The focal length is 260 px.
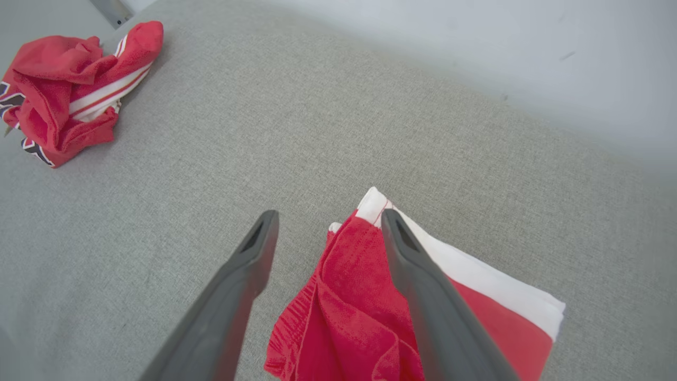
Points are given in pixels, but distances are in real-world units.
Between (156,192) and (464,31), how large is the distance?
385 millimetres

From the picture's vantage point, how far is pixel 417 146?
23.5 centimetres

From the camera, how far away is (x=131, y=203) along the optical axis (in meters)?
0.232

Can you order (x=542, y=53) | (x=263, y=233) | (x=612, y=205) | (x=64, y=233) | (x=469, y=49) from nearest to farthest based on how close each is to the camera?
(x=263, y=233) < (x=612, y=205) < (x=64, y=233) < (x=542, y=53) < (x=469, y=49)

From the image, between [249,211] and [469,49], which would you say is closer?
[249,211]

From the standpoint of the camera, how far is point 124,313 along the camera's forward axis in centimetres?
20.4

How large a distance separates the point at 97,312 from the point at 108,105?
0.200 meters

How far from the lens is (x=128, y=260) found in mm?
215

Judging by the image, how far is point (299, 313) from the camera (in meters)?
0.153

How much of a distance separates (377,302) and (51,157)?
0.334 m

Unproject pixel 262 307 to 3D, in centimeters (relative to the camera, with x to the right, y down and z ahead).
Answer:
(-5.6, 8.9, 19.2)

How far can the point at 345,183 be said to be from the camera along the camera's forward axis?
222mm

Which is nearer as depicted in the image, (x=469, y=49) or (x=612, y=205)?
(x=612, y=205)

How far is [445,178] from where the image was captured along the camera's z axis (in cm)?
22.2

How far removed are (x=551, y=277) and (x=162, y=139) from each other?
358 mm

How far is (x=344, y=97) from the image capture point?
0.261m

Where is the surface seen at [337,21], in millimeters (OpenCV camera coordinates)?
(0, -259, 399)

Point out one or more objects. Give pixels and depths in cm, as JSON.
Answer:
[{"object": "cloth", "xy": [359, 296], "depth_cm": 13.7}]
